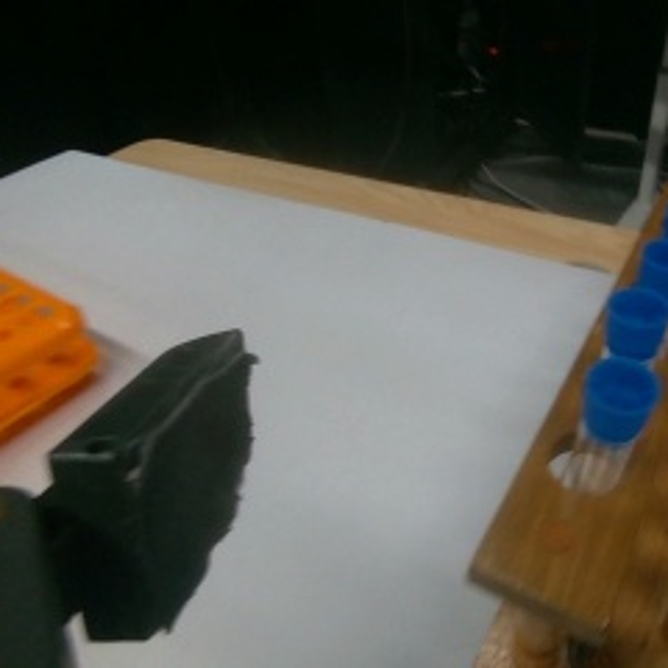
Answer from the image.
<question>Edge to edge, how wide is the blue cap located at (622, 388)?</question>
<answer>15 mm</answer>
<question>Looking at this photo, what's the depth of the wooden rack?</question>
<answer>147 mm</answer>
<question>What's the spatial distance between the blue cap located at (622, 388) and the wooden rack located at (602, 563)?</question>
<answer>44 mm</answer>
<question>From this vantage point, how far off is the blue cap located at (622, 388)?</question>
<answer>141 mm</answer>
